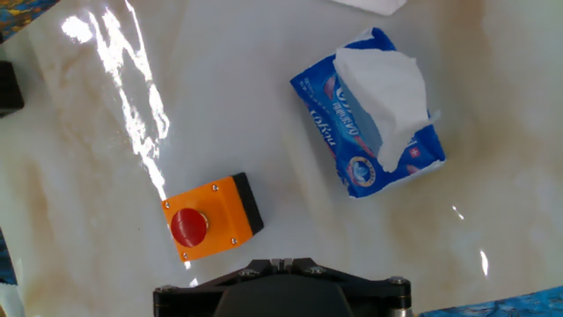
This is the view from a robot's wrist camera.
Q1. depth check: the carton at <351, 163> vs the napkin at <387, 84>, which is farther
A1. carton

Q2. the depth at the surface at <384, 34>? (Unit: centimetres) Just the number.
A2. 36.4

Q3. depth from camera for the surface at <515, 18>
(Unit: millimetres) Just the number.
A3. 351

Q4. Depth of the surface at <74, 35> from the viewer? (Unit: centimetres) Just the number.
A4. 53.0

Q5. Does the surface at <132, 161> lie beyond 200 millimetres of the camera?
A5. yes

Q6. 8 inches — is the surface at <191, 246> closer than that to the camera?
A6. no

